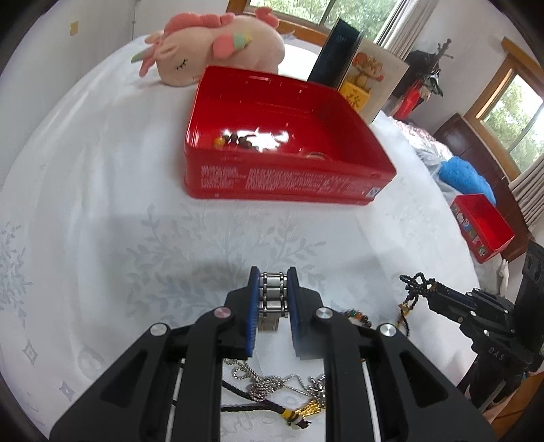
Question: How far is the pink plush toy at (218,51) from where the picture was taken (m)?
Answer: Approximately 0.258 meters.

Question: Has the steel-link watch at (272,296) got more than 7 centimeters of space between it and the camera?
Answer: Yes

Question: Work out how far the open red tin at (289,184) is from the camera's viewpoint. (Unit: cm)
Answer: It's roughly 21.2 centimeters from the lens.

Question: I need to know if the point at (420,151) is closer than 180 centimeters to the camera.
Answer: Yes

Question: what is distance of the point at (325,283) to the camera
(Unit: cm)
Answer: Close to 20.0 centimeters.

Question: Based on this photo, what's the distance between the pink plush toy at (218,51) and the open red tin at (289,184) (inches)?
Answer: About 11.1 inches.

